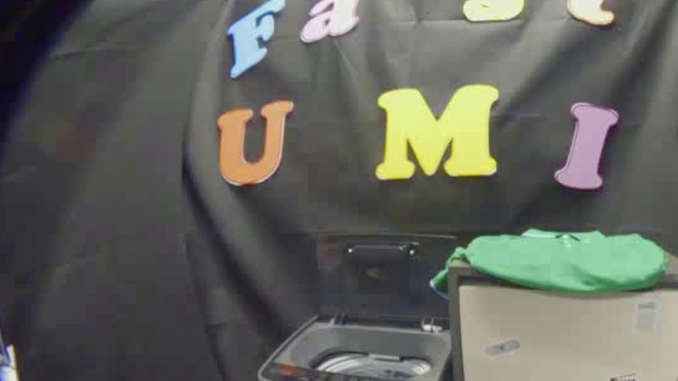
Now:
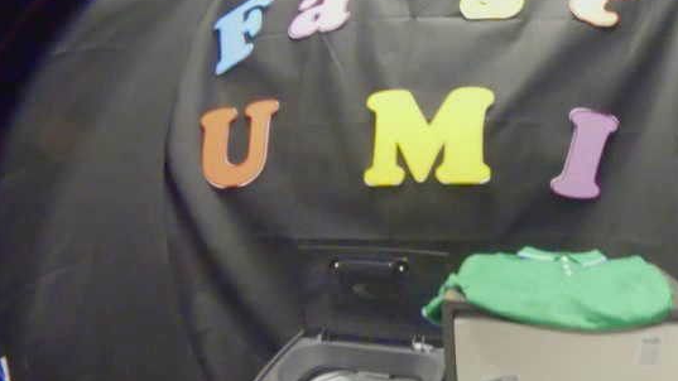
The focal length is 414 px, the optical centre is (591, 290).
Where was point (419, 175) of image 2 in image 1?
[429, 169]
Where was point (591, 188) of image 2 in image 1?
[594, 179]
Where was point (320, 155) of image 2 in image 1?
[333, 152]
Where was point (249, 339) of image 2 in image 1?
[264, 334]
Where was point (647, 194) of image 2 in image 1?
[649, 185]
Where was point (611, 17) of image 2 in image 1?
[607, 15]
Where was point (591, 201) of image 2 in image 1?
[595, 191]
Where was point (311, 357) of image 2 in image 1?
[323, 340]
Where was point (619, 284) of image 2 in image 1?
[615, 252]
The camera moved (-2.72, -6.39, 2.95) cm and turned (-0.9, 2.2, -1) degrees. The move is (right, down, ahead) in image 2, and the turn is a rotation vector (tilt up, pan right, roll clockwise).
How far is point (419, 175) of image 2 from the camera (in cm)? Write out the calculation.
Match in image 1: (429, 169)
Lens distortion: too large to triangulate
Depth by eye ≈ 102.1 cm
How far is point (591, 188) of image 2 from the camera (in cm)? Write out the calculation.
Match in image 1: (594, 179)
Lens distortion: too large to triangulate
Depth by eye ≈ 119.6 cm
